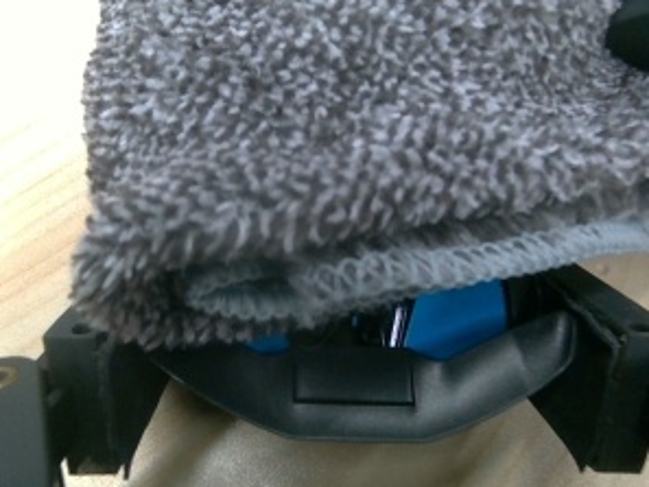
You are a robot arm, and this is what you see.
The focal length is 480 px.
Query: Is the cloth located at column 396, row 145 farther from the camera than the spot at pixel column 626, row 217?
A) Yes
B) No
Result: B
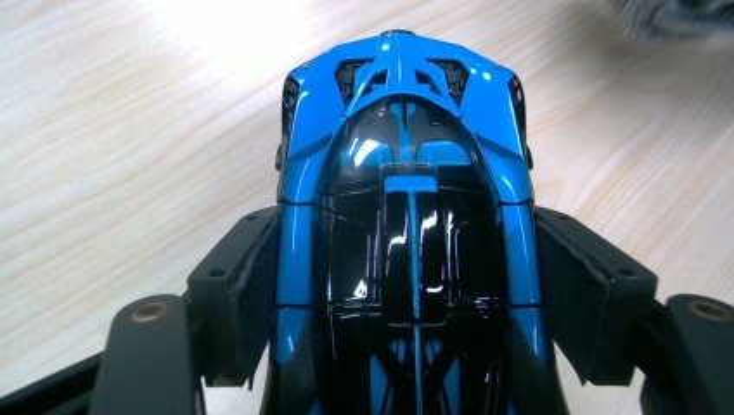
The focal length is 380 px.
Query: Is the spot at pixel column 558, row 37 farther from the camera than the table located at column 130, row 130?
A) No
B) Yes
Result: B
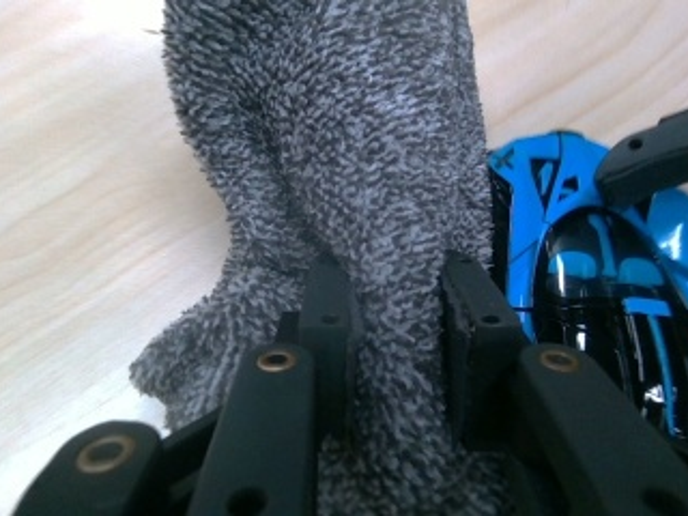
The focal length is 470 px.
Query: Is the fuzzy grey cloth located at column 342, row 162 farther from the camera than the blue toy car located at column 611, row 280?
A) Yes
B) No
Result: B
